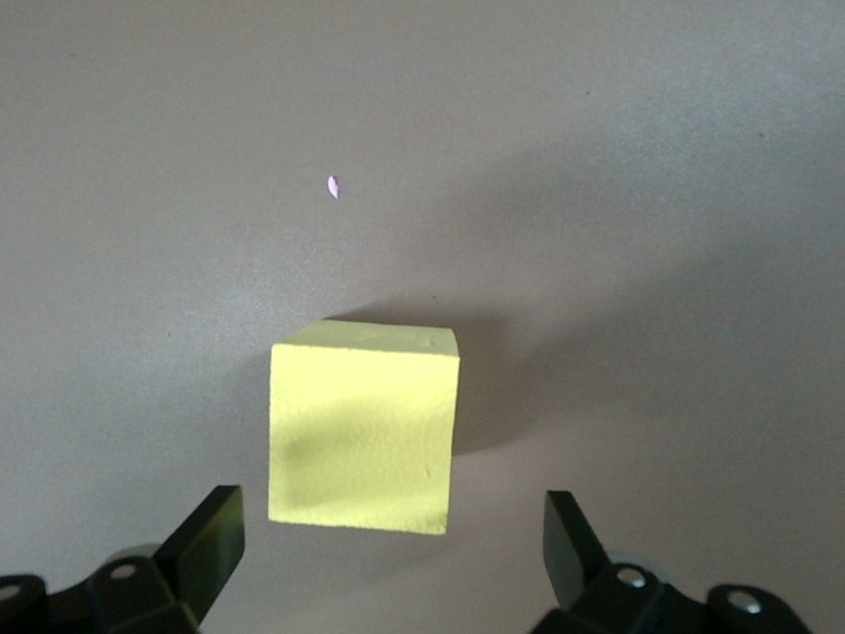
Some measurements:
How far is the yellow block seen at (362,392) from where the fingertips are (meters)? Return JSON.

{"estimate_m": 0.041}

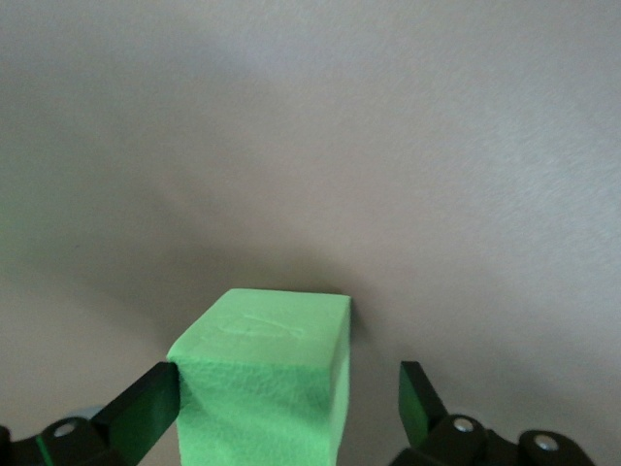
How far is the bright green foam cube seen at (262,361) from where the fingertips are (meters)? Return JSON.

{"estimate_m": 0.038}

